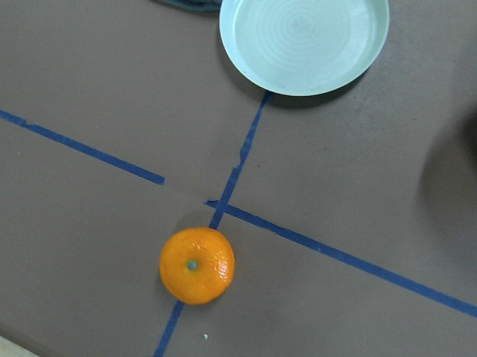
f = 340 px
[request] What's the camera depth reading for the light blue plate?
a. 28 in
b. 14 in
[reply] b.
